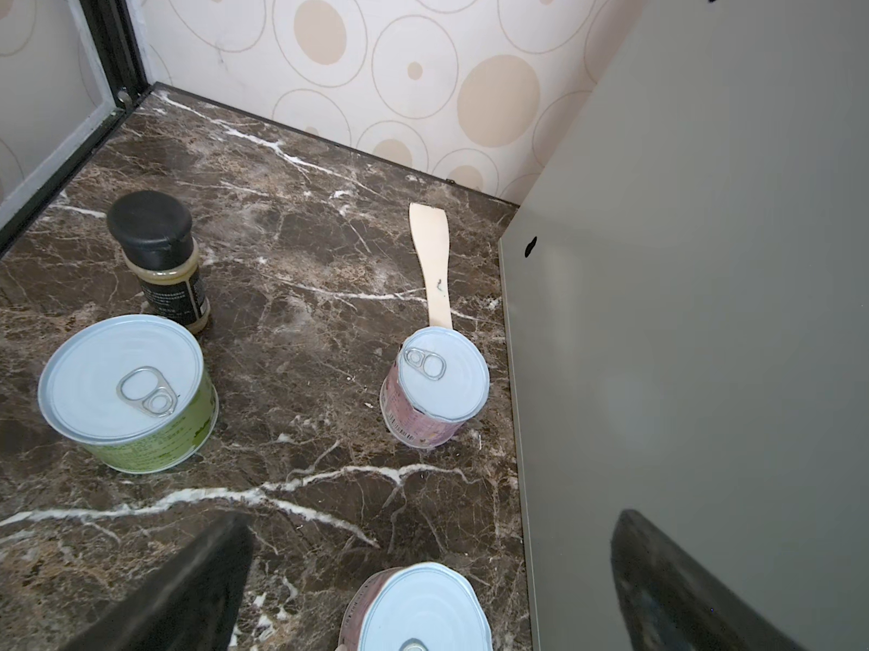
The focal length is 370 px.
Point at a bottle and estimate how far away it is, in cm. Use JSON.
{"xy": [149, 220], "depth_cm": 21.1}
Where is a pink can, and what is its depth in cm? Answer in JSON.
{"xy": [435, 385], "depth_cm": 27.2}
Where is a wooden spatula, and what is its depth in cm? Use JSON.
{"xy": [428, 220], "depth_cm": 45.2}
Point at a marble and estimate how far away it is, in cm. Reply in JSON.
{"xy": [40, 532], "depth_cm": 20.8}
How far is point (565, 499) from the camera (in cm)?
26.0
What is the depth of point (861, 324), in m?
0.132
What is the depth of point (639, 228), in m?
0.243
